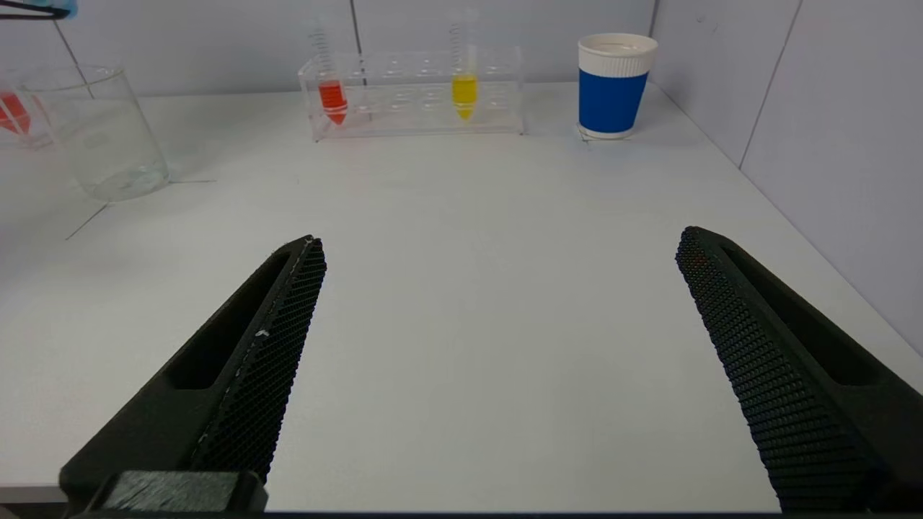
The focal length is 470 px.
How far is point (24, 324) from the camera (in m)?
0.309
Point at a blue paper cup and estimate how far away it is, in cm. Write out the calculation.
Pixel: (616, 55)
Endpoints: (617, 33), (617, 138)
Size in pixels = 138 - 33 = 105 px
Physical size ~ 10.7 cm
Distance = focal length * physical size / size in pixels = 470 * 10.7 / 105 = 47.9 cm
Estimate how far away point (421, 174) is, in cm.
45.3
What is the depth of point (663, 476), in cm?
21.4
